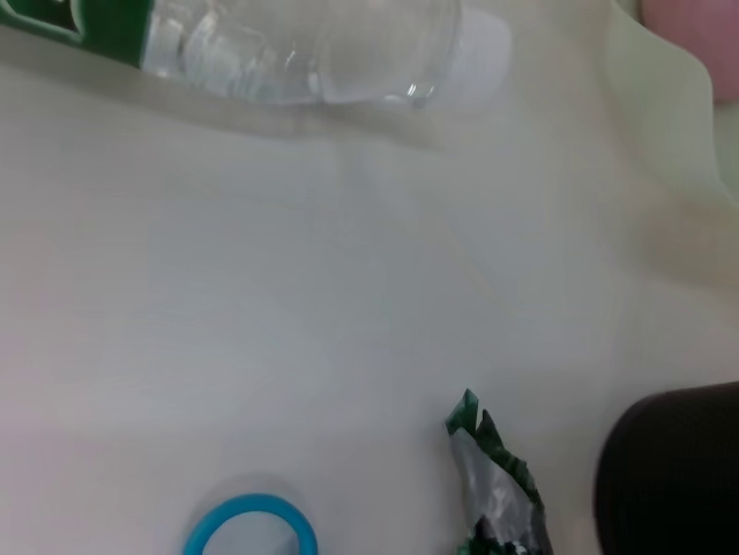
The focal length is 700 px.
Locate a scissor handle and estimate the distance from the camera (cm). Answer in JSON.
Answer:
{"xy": [252, 526], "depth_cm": 17.8}

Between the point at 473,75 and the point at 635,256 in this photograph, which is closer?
the point at 473,75

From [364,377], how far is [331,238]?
1.66 inches

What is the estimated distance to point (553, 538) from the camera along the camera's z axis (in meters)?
0.209

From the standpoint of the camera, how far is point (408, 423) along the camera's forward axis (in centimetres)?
20.1

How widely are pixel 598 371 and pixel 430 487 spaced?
0.238ft

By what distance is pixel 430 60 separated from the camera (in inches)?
7.86

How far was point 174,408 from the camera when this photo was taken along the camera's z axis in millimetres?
179

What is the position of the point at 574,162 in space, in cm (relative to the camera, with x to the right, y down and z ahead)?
(7.1, -4.2, 25.3)

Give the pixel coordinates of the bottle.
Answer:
[313, 47]

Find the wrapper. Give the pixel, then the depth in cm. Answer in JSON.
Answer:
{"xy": [497, 487], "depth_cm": 18.5}

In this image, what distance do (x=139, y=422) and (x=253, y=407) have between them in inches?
1.13

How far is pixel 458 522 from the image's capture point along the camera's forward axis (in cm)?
19.9

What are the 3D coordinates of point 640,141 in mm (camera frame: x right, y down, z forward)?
(100, -52, 268)

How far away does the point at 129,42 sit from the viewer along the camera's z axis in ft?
0.568

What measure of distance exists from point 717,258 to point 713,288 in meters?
0.013

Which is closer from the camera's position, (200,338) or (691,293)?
(200,338)

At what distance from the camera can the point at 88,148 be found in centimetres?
18.9

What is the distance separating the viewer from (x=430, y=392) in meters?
0.207

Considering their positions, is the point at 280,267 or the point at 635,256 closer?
the point at 280,267
